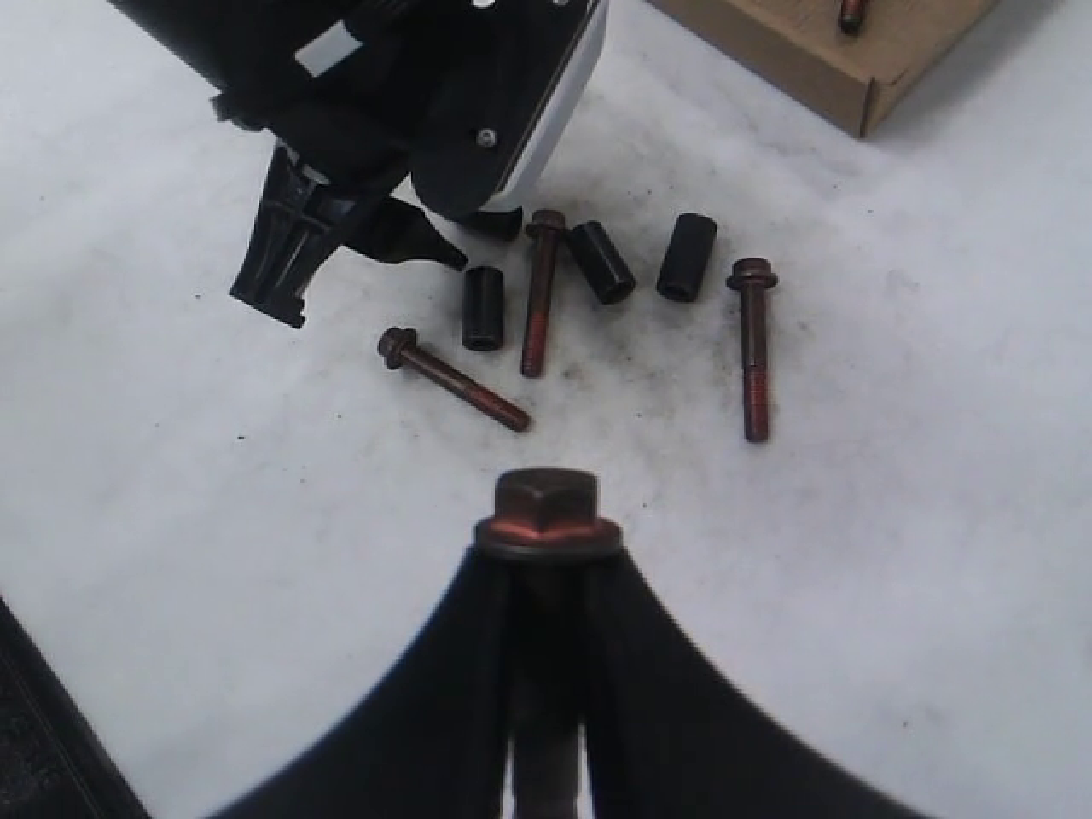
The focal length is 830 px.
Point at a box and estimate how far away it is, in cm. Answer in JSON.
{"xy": [850, 81], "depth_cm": 33.3}
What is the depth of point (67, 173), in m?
0.451
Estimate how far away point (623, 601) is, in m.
0.097
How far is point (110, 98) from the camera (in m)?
0.462
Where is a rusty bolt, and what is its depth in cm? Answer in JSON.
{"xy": [548, 222], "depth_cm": 36.6}
